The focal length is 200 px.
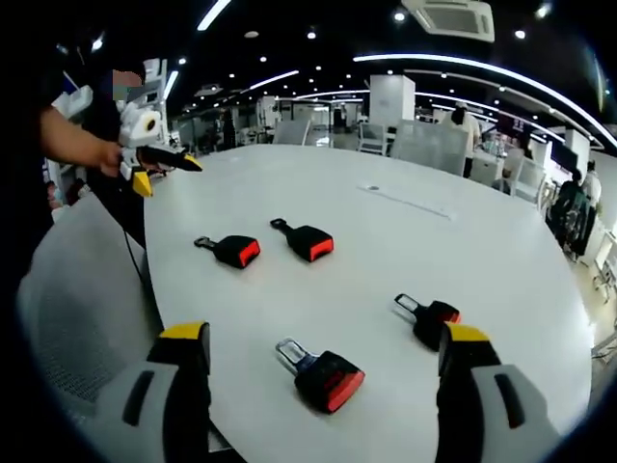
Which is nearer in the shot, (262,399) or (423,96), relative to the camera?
(262,399)

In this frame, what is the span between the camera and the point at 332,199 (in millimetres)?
519

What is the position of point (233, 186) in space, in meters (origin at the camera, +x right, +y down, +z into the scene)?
(-0.283, -0.174, 0.651)

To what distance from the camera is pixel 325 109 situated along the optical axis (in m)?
5.778

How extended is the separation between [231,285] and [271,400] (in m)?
0.170

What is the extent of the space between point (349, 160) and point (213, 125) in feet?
21.432

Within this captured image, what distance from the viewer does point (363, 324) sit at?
211mm

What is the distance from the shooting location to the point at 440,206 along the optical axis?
48.5cm

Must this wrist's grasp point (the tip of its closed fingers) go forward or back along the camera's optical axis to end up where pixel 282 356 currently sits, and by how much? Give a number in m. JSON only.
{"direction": "forward", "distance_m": 0.054}

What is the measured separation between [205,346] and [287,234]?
28.0 cm

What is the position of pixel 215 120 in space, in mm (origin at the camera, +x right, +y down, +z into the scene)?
(-3352, -3914, 5410)

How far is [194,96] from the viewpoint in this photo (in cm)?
456.5

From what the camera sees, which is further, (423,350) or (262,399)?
(423,350)

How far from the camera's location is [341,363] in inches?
5.92

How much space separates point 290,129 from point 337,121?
5098mm

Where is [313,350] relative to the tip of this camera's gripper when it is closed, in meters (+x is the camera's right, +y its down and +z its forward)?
(-0.006, 0.055, 0.060)

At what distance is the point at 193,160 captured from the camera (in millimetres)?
310

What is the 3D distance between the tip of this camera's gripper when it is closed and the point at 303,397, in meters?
0.086

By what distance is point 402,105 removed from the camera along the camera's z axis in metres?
3.963

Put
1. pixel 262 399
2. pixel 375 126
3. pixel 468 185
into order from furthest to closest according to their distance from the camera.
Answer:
pixel 375 126
pixel 468 185
pixel 262 399

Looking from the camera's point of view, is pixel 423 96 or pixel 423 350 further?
pixel 423 96

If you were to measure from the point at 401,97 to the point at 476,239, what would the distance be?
528.5cm

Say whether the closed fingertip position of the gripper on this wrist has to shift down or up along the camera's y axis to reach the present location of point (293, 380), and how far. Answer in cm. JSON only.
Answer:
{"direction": "down", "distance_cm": 7.3}

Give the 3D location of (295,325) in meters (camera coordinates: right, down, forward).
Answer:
(-0.022, 0.099, 0.212)

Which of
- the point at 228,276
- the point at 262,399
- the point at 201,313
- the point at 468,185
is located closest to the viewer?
the point at 262,399

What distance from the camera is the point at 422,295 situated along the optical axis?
24.0cm

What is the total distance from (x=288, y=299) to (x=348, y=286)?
80mm
